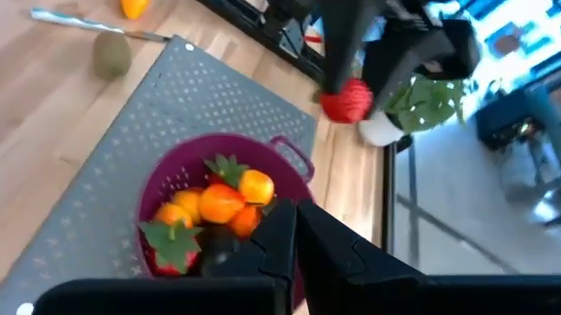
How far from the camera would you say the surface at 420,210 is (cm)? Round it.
About 228 cm.
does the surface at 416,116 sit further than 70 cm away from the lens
No.
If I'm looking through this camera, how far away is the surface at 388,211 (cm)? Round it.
About 64 cm.
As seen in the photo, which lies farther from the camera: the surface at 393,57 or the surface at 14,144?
The surface at 14,144.
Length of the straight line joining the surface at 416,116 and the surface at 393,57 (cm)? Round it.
About 38 cm.
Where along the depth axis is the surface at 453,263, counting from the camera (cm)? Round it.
About 220 cm.
